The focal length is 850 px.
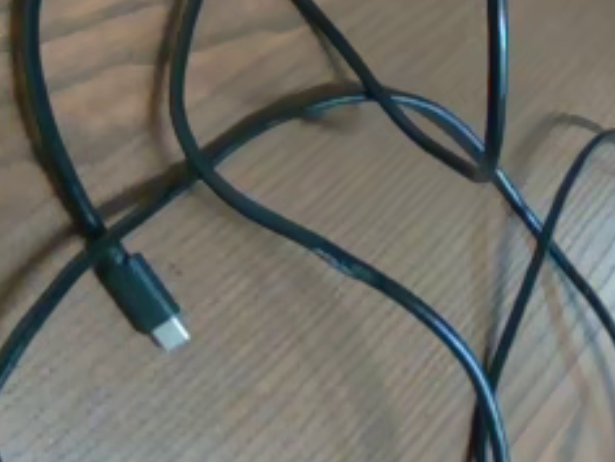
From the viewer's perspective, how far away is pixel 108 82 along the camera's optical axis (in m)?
0.245

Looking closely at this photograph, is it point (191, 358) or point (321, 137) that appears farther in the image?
point (321, 137)

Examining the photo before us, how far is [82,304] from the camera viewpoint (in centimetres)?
22.7

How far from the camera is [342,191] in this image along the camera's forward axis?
11.23 inches

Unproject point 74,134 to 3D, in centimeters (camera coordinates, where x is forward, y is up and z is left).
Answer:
(23.6, 2.6, 6.3)

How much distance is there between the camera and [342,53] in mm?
296

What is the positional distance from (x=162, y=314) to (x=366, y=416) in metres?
0.077

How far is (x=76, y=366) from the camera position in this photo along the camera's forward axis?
0.224 m

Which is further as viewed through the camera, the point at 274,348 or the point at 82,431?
the point at 274,348

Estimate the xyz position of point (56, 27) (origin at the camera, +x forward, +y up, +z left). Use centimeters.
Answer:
(24.0, 5.7, 6.9)

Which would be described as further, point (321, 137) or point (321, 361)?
point (321, 137)

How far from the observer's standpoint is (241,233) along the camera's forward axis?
0.850ft

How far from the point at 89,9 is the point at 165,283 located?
0.082 meters

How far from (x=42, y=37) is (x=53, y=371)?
9.0 cm

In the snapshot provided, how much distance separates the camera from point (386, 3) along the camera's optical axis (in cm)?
31.7

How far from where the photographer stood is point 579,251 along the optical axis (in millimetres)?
351

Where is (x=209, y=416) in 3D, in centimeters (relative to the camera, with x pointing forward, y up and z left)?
(24.0, -5.1, 2.6)

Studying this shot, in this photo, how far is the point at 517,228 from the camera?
33.1cm

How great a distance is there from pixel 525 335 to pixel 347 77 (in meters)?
0.119

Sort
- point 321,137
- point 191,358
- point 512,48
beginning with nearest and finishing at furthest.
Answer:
point 191,358 → point 321,137 → point 512,48

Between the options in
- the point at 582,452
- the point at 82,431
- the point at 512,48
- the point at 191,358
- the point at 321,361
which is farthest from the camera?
the point at 512,48

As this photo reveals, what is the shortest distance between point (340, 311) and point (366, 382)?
2.4 cm

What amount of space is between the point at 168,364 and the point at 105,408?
0.021 m
